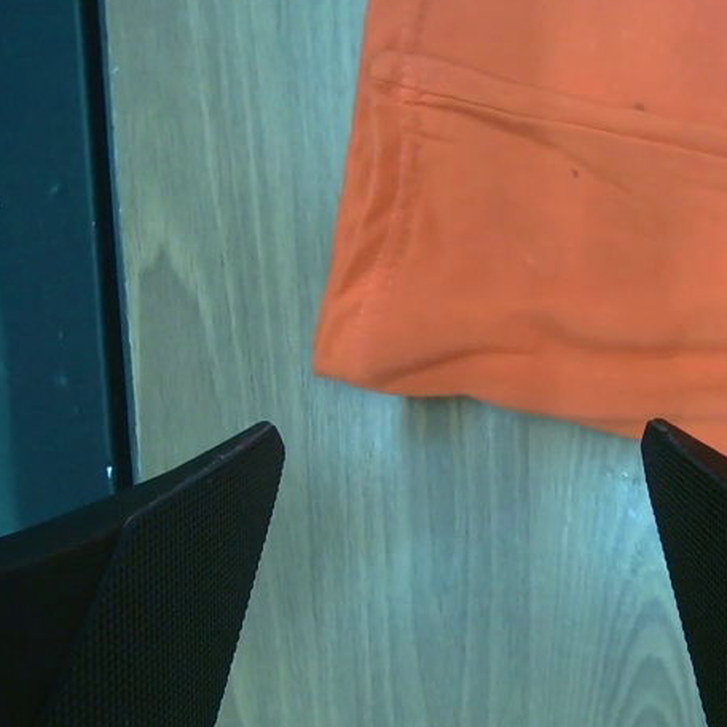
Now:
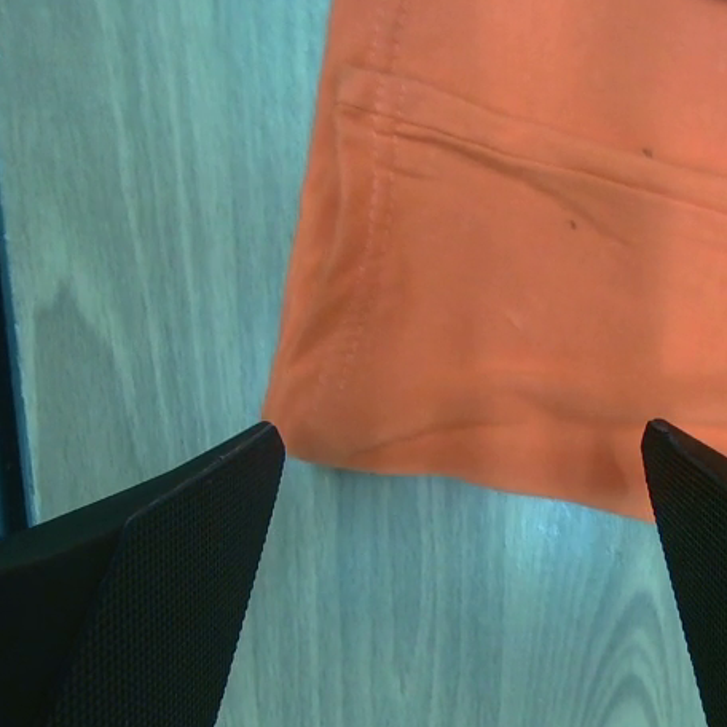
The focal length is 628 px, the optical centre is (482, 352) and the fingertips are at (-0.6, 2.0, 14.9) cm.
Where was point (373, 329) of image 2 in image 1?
[404, 269]
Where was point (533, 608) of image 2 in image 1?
[557, 528]
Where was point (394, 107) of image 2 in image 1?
[418, 81]
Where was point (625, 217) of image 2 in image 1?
[619, 164]
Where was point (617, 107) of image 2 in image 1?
[610, 69]
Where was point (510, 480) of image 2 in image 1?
[530, 404]
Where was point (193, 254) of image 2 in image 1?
[261, 217]
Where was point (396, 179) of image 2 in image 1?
[421, 141]
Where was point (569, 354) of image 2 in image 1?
[579, 287]
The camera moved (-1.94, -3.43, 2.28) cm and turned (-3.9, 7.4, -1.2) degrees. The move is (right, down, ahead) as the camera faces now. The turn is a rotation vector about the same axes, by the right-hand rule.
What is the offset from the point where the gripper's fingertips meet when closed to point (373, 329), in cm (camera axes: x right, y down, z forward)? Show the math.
Match in image 1: (404, 269)
Lens distortion: small
With the camera's turn undone = (404, 269) rotated by (3.9, -7.4, 1.2) degrees = (321, 220)
Parallax in y = 220 - 329 = -109 px
Pixels from centre = 220 - 352 = -132 px
Depth = (focal length × move down - pixels from centre × move ahead) / parallax = (628 × (-3.43) - (-132) × 2.28) / (-109) = (-2154.04 - (-300.96)) / (-109) = -1853.08 / (-109) = 17.0 cm
Right of the camera = (x - centre x) × depth / focal length = (373 - 482) × 17.0 / 628 = -3.0 cm
Down from the camera = (y - centre y) × depth / focal length = (329 - 352) × 17.0 / 628 = -0.6 cm
From the fingertips = (right, down, depth) - fingertips = (-3.0, -0.6, 17.0) - (-0.6, 2.0, 14.9) = (-2.4, -2.6, 2.1) cm
Is that point where the fingertips would close? no
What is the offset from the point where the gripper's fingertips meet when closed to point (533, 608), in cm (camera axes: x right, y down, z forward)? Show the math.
Match in image 1: (557, 528)
Lens distortion: small
With the camera's turn undone = (557, 528) rotated by (3.9, -7.4, 1.2) degrees = (472, 482)
Parallax in y = 482 - 608 = -126 px
Pixels from centre = 482 - 352 = 130 px
Depth = (focal length × move down - pixels from centre × move ahead) / parallax = (628 × (-3.43) - 130 × 2.28) / (-126) = (-2154.04 - 296.4) / (-126) = -2450.44 / (-126) = 19.4 cm
Right of the camera = (x - centre x) × depth / focal length = (533 - 482) × 19.4 / 628 = 1.6 cm
Down from the camera = (y - centre y) × depth / focal length = (608 - 352) × 19.4 / 628 = 7.9 cm
From the fingertips = (right, down, depth) - fingertips = (1.6, 7.9, 19.4) - (-0.6, 2.0, 14.9) = (2.2, 5.9, 4.5) cm
Is that point where the fingertips would close? no
